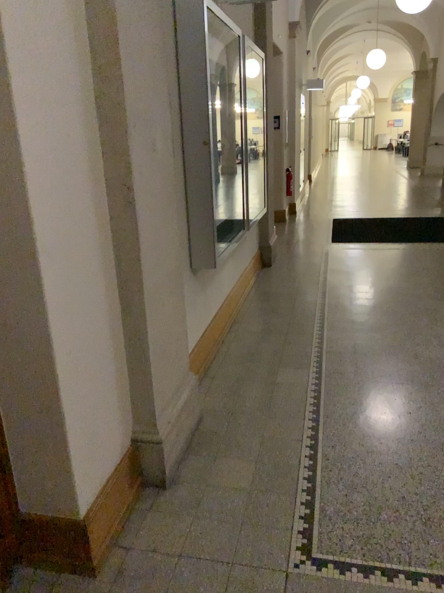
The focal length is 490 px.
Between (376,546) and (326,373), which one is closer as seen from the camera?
(376,546)

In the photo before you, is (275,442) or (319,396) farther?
(319,396)

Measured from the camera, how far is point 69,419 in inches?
66.3

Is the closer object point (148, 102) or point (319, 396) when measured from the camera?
point (148, 102)

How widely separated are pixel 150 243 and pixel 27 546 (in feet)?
4.07

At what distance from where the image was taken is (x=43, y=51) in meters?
1.46

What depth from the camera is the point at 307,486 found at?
7.14 ft

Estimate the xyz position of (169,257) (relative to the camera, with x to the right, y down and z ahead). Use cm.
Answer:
(-24, -15, 228)

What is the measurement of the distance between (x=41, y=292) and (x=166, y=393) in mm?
972

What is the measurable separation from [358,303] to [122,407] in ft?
9.25

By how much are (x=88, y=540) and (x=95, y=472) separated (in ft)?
0.75

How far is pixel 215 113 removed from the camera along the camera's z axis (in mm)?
3340

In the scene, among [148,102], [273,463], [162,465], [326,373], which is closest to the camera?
[148,102]

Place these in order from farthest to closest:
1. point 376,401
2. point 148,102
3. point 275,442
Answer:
point 376,401 > point 275,442 > point 148,102

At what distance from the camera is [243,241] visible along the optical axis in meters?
4.48

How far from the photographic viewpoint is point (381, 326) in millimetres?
3871

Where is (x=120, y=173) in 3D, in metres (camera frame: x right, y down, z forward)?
(-0.38, -0.44, 1.85)

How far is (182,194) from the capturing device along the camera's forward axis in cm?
274

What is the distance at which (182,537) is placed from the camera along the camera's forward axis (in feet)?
6.30

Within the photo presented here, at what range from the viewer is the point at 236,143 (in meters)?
3.88

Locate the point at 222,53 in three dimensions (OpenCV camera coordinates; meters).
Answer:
(0.01, -1.65, 3.43)

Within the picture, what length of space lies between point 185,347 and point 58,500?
118 cm

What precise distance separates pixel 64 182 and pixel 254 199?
3.37 metres
